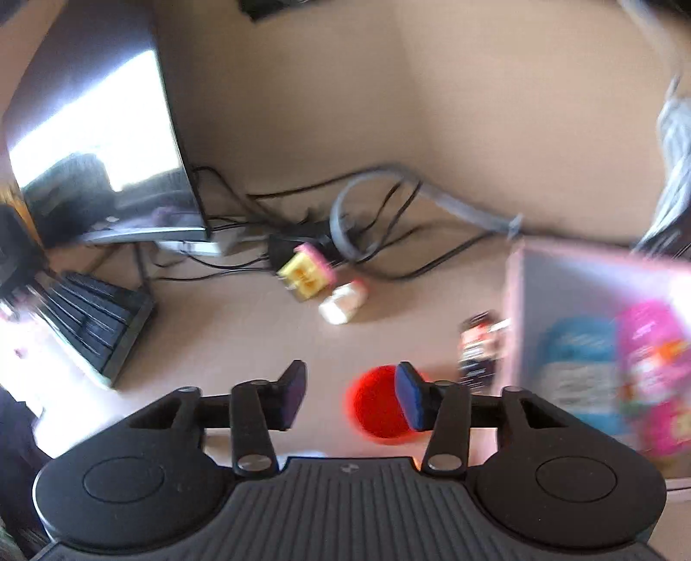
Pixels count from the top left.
The photo places the keyboard at column 99, row 319 at a depth of 13 inches.
Comparing how far pixel column 308, row 307 and the red lid at column 375, row 406 are from the camera, the nearer is the red lid at column 375, row 406.
Pixel column 326, row 132 is at a depth of 13 inches.
Seen from the camera, pixel column 315, row 277 lies at a depth of 13 inches.
From the viewpoint, pixel column 157, row 366 is farther than pixel column 146, row 99 by approximately 3 inches.
As far as I can tell, pixel column 188, row 253 is 18 inches from the camera.
